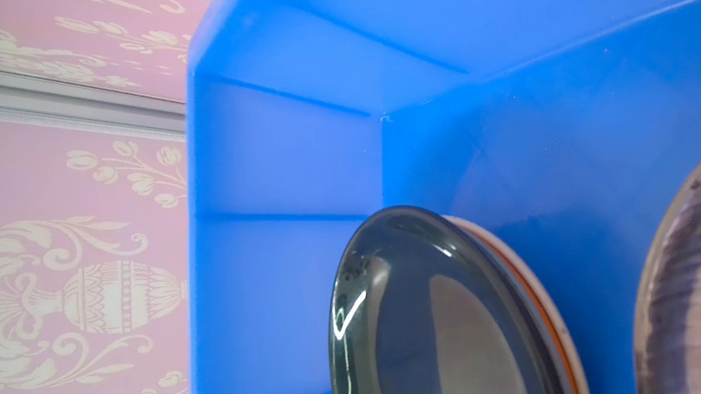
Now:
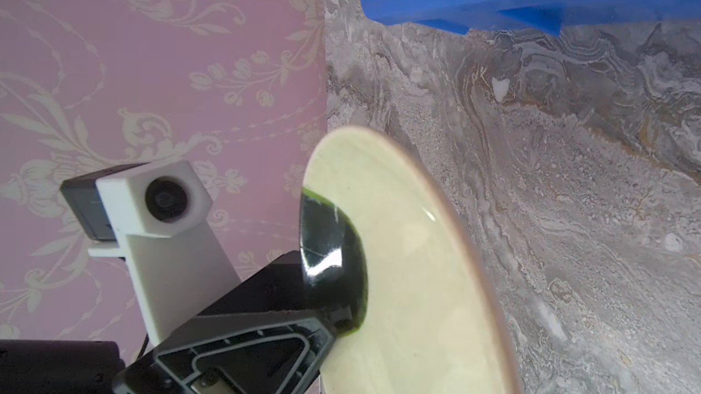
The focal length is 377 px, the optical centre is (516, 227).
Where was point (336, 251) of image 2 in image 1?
out of view
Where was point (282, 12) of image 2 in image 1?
hidden
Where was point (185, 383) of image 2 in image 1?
moved
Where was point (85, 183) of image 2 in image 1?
moved
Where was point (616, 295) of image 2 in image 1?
out of view
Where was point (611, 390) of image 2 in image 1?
out of view
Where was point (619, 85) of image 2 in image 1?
out of view
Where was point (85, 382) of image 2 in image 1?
moved
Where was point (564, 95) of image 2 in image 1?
out of view
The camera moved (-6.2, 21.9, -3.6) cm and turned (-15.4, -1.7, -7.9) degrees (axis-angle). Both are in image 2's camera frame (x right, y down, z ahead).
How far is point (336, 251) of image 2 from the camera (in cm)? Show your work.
Match in image 1: out of view, so can't triangulate
Depth by eye: about 16.9 cm
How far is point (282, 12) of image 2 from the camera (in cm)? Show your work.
Match in image 1: hidden, so can't triangulate
Depth by eye: about 56.3 cm
